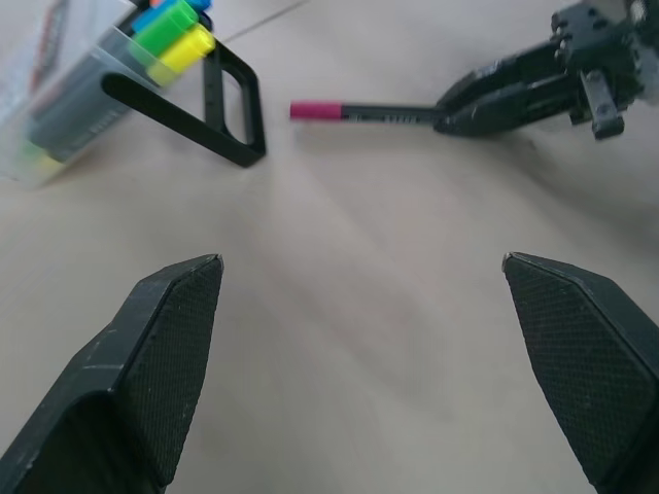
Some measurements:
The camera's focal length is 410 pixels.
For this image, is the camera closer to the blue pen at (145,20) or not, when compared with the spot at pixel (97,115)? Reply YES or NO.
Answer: YES
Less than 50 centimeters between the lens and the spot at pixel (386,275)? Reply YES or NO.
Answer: YES
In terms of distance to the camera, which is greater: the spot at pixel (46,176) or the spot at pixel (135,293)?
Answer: The spot at pixel (46,176) lies farther out.
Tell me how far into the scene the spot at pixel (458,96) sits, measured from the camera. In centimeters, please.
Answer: 23.6 centimeters from the camera.
